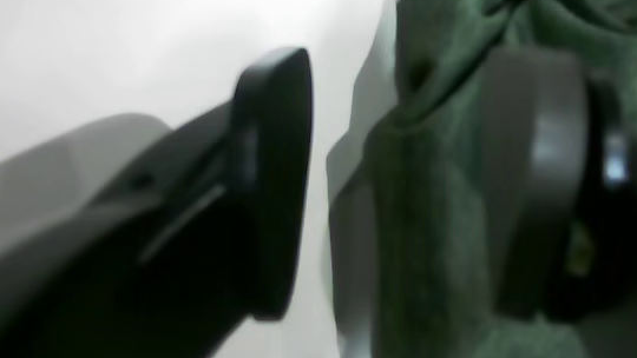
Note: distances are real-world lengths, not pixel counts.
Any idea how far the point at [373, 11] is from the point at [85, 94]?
73 mm

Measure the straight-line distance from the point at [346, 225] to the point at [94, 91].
Roughly 66 mm.

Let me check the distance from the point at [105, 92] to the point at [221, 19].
29 mm or so.

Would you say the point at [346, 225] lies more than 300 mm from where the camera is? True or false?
false

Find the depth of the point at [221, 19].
144 mm.

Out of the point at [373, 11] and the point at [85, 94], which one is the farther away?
The point at [373, 11], it's more distant.

